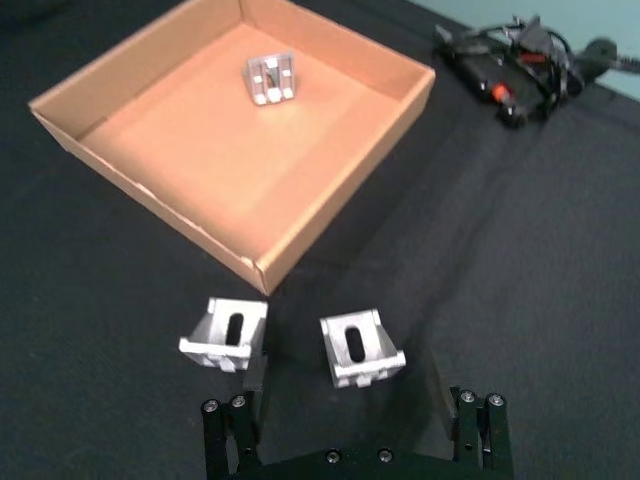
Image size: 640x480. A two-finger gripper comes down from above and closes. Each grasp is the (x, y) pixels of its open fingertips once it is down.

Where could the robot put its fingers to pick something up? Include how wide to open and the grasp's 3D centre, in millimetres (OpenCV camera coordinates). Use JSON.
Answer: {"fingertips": [[183, 325], [281, 336]], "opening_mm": 57, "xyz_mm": [-50, 52, 227]}

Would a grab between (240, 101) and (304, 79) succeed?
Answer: Yes

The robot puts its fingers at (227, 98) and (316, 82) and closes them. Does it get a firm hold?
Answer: Yes

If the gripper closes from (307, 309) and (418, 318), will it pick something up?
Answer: No

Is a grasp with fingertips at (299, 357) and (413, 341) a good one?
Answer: Yes

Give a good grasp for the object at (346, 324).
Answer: [[307, 354], [403, 338]]

